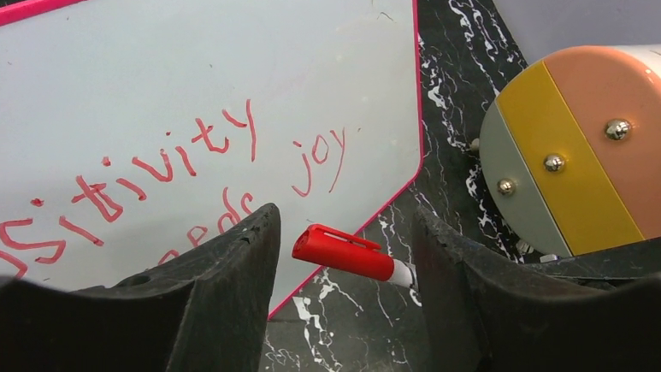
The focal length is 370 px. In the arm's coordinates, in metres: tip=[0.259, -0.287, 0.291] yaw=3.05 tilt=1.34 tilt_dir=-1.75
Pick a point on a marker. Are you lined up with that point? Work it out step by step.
Marker: pixel (330, 248)
Where the gripper would land if lowered vertically: (260, 296)
Offset right in the image ≈ -0.006 m, ignoring height (the point only appears right of the landing spot because of the viewpoint)
Offset up in the image ≈ -0.015 m, ignoring height (the point only appears above the landing spot because of the viewpoint)
Image right, in the arm's axes = (cos(yaw), sin(yaw)) = (cos(3.05), sin(3.05)) = (-0.996, 0.091)
Image up, in the arm's axes = (-sin(yaw), cos(yaw)) = (-0.091, -0.996)
Move = offset right × image right + offset up × image up = -0.006 × (-0.996, 0.091) + (-0.015) × (-0.091, -0.996) = (0.007, 0.014) m
New position = tip + move = (0.259, -0.287) + (0.007, 0.014) = (0.266, -0.273) m
Distance to move = √(0.007² + 0.014²) = 0.016 m
Lined up (within 0.02 m)? 0.016 < 0.02, so yes
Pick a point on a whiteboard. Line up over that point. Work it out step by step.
Whiteboard: pixel (206, 97)
Where the gripper would land if lowered vertically: (260, 296)
Offset right in the image ≈ -0.068 m
Offset up in the image ≈ 0.093 m
Image right, in the arm's axes = (cos(yaw), sin(yaw)) = (cos(3.05), sin(3.05)) = (-0.996, 0.091)
Image up, in the arm's axes = (-sin(yaw), cos(yaw)) = (-0.091, -0.996)
Move = offset right × image right + offset up × image up = -0.068 × (-0.996, 0.091) + 0.093 × (-0.091, -0.996) = (0.059, -0.099) m
New position = tip + move = (0.259, -0.287) + (0.059, -0.099) = (0.318, -0.386) m
Distance to move = √(0.059² + (-0.099)²) = 0.115 m
Already lined up (within 0.02 m)? 0.115 ≥ 0.02, so no
